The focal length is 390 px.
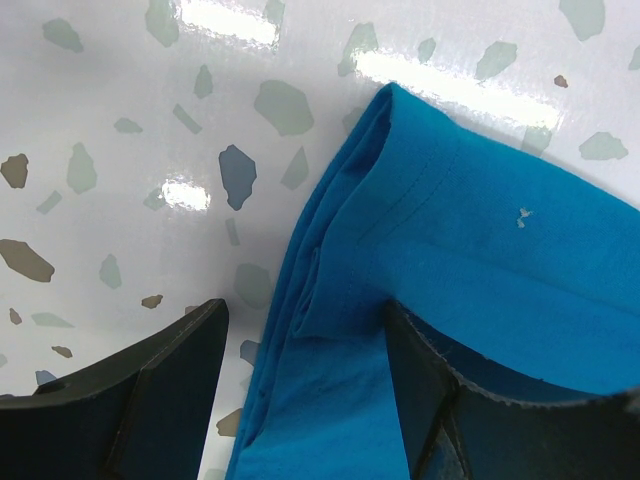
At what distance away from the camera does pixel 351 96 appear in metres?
0.125

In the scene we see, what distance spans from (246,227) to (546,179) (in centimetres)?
10.5

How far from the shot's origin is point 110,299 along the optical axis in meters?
0.148

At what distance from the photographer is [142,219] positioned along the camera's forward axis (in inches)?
5.40

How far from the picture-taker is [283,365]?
15.5cm

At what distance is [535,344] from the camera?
160 mm

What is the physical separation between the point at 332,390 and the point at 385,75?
0.122 meters

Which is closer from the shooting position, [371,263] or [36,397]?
[36,397]

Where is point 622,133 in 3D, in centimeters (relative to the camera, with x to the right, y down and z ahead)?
(10.2, -3.8, 13.2)

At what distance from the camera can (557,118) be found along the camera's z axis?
13.0 centimetres

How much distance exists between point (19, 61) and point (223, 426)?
0.155 meters

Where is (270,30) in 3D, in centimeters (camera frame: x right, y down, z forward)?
(-1.7, -6.5, 11.8)

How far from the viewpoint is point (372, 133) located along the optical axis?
0.126 meters

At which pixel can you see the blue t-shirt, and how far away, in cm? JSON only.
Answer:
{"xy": [480, 260], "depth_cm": 14.3}

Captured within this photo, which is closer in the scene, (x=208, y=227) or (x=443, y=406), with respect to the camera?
(x=443, y=406)

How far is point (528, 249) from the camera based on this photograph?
0.463ft

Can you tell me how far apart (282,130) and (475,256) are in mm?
82
